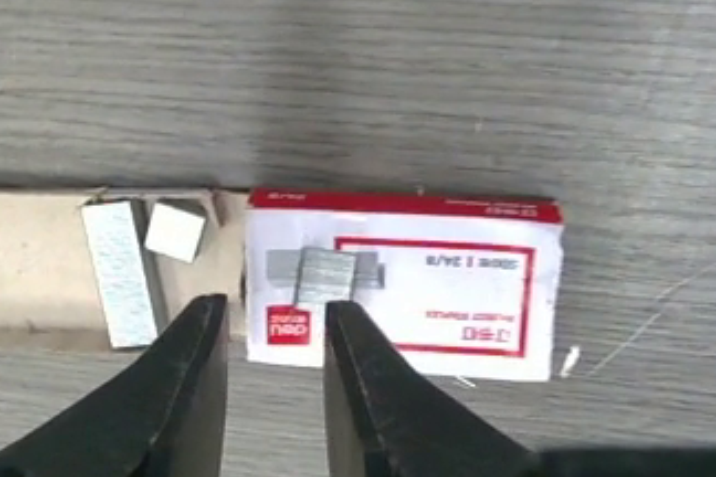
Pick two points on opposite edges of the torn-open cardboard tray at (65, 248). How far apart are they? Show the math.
Actual span ≈ 4.1 cm
Opposite edges: (65, 191), (65, 350)
Span in the image = 350 - 191 = 159 px
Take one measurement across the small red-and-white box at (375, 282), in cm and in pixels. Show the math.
Actual span ≈ 6.7 cm
Opposite edges: (246, 276), (555, 291)
Span in the image = √((555 - 246)² + (291 - 276)²) = 309 px
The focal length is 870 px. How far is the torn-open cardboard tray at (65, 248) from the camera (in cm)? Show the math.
Depth = focal length · actual span / span in the image = 870 · 4.1 / 159 = 22.4 cm
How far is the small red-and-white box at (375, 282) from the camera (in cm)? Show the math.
Depth = focal length · actual span / span in the image = 870 · 6.7 / 309 = 18.9 cm
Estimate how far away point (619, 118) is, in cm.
18.5
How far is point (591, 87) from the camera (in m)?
0.184
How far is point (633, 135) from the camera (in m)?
0.185
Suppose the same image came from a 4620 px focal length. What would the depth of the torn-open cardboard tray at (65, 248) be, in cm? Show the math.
Depth = focal length · actual span / span in the image = 4620 · 4.1 / 159 = 119.1 cm
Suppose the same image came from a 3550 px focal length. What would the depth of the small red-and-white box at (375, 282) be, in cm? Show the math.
Depth = focal length · actual span / span in the image = 3550 · 6.7 / 309 = 77.0 cm
